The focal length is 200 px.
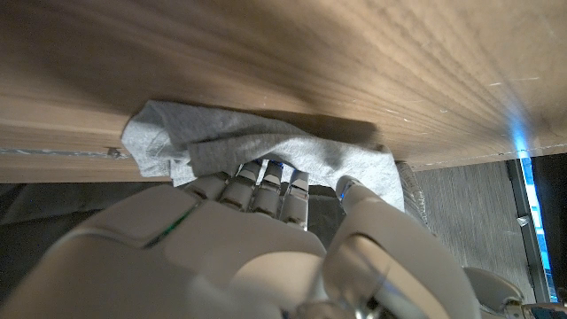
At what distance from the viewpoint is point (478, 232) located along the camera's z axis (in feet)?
4.11

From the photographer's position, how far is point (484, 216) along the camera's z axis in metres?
1.23

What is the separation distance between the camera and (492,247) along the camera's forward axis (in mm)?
1234
